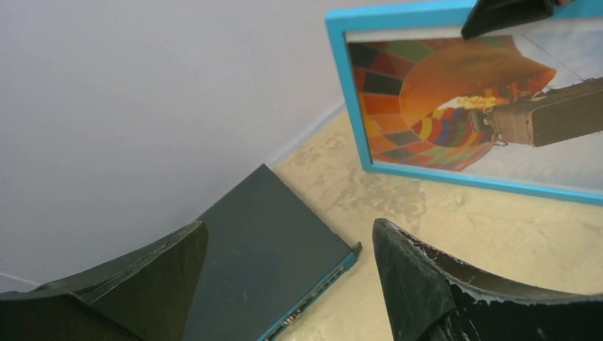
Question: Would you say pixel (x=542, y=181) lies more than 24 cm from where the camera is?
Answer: yes

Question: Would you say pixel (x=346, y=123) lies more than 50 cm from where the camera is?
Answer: yes

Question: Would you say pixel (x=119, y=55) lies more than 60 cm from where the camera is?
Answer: no

